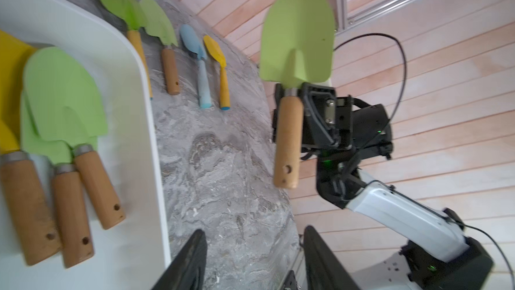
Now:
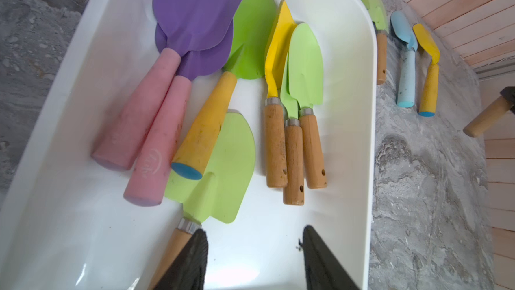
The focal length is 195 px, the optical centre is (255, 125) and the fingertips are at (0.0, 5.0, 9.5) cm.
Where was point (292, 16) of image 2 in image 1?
[19, 40]
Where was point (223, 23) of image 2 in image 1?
out of view
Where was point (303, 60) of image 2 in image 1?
[65, 90]
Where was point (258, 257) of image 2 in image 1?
out of view
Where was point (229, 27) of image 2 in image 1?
out of view
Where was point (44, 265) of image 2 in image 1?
out of view
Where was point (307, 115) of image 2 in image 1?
[82, 154]
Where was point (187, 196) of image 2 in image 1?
out of view
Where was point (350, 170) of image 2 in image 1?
[143, 193]
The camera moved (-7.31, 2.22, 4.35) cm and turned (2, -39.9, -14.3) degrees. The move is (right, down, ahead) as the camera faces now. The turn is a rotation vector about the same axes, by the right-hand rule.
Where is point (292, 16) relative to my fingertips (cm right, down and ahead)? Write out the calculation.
In image 1: (19, 40)
Lens distortion: small
Without the rotation = (19, 40) rotated by (-2, 39.9, 14.3) degrees = (235, 52)
Disparity in x = 235 - 292 = -57 px
Pixels from centre = 235 - 255 = -20 px
Depth = (focal length * move right - pixels from centre * move ahead) / disparity = (195 * (-7.31) - (-20) * 4.35) / (-57) = (-1425.45 - (-87)) / (-57) = -1338.45 / (-57) = 23.5 cm
Right of the camera: about 4.4 cm
Down from the camera: about -12.3 cm
Offset = (right, down, depth) - fingertips = (4.4, -12.3, 23.5) - (0.0, 5.0, 9.5) = (4.4, -17.3, 14.0) cm
Would the fingertips close on that exact spot? no
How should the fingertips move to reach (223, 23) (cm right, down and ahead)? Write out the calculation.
In image 1: out of view, so can't triangulate
Estimated depth: about 18.8 cm
Right of the camera: about -3.1 cm
Down from the camera: about -9.2 cm
Offset = (right, down, depth) - fingertips = (-3.1, -9.2, 18.8) - (0.0, 5.0, 9.5) = (-3.1, -14.2, 9.3) cm
Would the fingertips close on that exact spot? no
